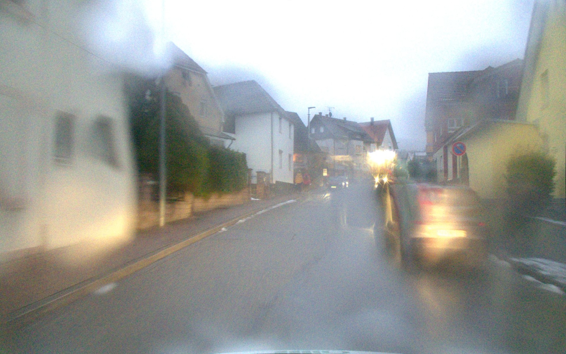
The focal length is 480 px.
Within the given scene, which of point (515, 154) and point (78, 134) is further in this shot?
point (515, 154)

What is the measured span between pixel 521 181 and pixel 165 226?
40.0ft

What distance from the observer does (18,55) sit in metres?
7.83

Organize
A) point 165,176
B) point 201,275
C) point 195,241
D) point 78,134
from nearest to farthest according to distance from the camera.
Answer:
point 201,275, point 78,134, point 195,241, point 165,176

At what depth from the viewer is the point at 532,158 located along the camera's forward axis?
16692 mm

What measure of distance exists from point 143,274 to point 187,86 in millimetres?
25565

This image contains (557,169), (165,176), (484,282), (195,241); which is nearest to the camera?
(484,282)

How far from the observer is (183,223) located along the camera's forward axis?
14.6 metres

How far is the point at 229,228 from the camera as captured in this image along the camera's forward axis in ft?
45.5

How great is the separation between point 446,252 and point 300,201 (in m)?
21.2

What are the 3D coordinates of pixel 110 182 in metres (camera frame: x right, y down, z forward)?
(-3.95, 0.18, 10.66)

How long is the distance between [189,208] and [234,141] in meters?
20.9

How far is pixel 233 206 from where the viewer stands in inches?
839

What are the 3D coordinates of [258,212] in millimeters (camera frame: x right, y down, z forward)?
(-1190, 1488, 19560)

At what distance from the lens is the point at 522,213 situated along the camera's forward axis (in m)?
14.6

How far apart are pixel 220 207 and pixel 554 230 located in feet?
40.3

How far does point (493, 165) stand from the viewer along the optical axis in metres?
20.4

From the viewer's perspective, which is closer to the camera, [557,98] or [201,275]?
[201,275]

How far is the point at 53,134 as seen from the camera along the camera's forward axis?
8616 mm

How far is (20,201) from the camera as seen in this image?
7.77 m

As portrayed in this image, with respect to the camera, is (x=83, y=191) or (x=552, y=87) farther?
(x=552, y=87)

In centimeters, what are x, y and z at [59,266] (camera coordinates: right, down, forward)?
(-357, 138, 744)

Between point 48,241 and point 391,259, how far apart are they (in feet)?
20.7
